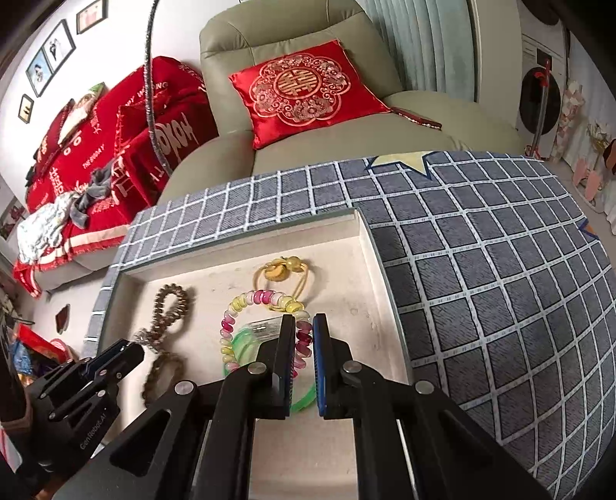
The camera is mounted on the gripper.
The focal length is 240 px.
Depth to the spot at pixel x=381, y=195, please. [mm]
It's roughly 241 mm from the lens.
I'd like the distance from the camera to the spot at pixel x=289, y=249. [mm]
I'd say 223 mm.
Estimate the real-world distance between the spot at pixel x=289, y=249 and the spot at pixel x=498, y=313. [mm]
Roughly 197 mm in a straight line.
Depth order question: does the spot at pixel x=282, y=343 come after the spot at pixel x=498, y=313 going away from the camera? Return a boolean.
false
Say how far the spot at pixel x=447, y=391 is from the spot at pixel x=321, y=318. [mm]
Roughly 111 mm.
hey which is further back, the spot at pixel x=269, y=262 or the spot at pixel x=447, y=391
The spot at pixel x=269, y=262 is deeper.
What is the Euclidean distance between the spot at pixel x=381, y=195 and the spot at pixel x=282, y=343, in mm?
Roughly 208 mm.
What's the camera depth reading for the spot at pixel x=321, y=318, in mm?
The spot at pixel x=321, y=318 sits about 109 mm away.
